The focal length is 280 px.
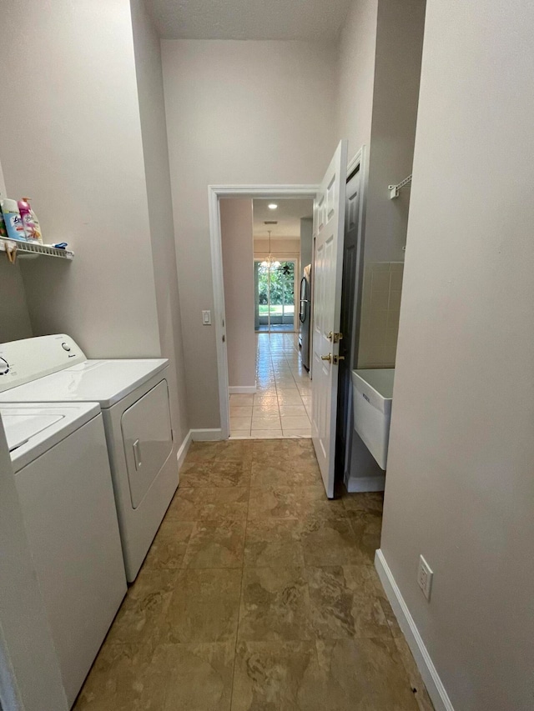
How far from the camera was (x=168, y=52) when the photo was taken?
195 centimetres

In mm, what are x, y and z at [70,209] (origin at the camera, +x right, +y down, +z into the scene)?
(-1156, -859, 1636)

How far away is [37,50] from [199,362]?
80.1 inches

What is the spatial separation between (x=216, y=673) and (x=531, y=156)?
1745mm

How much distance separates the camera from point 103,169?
1.60m

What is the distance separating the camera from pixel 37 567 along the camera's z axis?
783 millimetres

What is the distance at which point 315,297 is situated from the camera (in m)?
2.27

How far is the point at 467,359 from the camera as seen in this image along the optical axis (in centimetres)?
74

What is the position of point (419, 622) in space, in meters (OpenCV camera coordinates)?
(0.54, 0.95, 0.99)

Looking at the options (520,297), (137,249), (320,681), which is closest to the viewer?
(520,297)

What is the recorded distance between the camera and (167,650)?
106cm

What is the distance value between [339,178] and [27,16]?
1838 mm

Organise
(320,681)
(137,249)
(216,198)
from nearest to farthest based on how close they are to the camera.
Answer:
(320,681), (137,249), (216,198)

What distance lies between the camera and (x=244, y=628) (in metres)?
1.12

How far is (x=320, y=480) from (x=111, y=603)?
1335 millimetres

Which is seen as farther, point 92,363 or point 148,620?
point 92,363

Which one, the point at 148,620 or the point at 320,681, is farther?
the point at 148,620

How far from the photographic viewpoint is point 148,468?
1453mm

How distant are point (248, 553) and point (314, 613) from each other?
1.35 ft

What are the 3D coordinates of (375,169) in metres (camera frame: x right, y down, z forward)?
(0.58, -0.99, 1.48)

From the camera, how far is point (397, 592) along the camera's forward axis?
114cm

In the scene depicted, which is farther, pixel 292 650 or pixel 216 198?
pixel 216 198

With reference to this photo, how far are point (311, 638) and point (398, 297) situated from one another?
5.52ft
